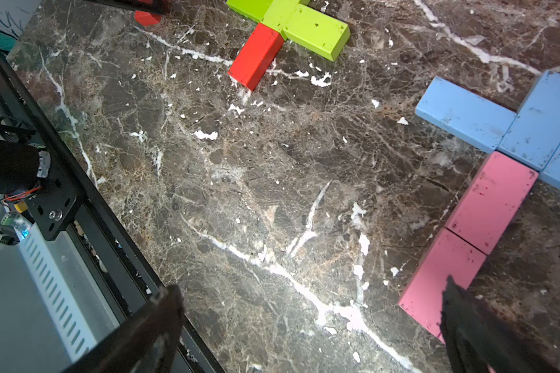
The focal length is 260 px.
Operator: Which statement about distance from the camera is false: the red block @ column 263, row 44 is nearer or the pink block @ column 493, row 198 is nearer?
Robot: The red block is nearer.
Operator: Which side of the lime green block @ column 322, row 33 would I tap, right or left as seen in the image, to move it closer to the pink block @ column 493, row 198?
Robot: Left.
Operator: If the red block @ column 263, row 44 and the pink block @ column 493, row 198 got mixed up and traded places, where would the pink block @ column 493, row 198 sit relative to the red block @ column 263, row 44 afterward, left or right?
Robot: Left.
